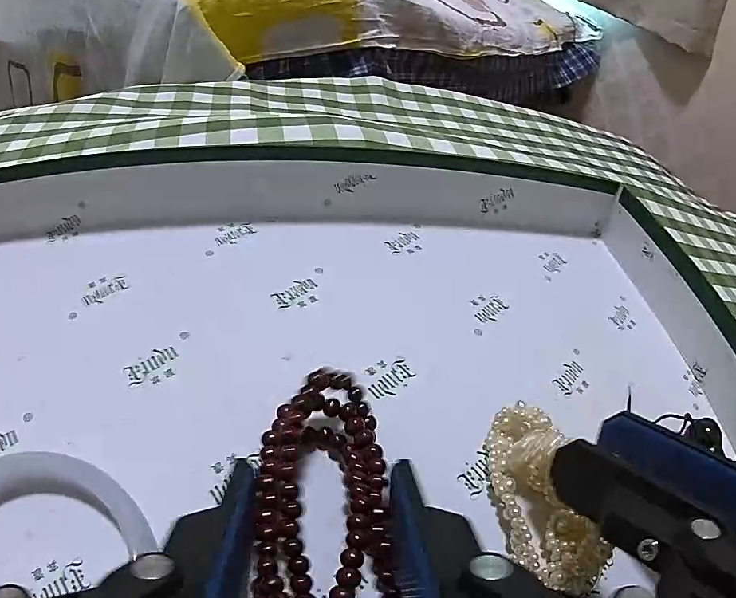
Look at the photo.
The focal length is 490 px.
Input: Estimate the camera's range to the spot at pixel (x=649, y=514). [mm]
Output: roughly 85 mm
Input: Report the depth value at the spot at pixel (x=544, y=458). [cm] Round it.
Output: roughly 13 cm
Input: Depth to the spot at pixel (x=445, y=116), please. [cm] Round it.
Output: roughly 40 cm
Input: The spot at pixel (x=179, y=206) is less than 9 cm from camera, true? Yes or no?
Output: no
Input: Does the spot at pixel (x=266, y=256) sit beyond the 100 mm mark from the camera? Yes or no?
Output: yes
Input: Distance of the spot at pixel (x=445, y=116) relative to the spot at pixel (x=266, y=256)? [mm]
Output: roughly 275 mm
